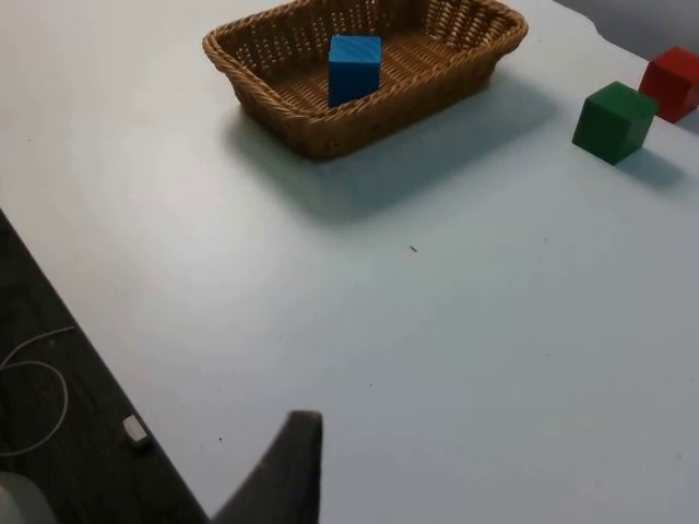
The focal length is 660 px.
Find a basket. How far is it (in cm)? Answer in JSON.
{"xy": [329, 129], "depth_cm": 57.9}
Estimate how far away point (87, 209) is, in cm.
58.0
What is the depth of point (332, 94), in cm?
65.9
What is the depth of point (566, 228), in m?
0.580
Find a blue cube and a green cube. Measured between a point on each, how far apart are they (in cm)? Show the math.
Blue cube: at (354, 67), depth ~ 63.6 cm
Green cube: at (615, 122), depth ~ 61.8 cm
Gap across the image ~ 24.7 cm
Depth gap = 63.6 - 61.8 = 1.8 cm
Total distance = sqrt(gap across the image**2 + depth gap**2) = sqrt(24.7**2 + 1.8**2) = 24.8 cm
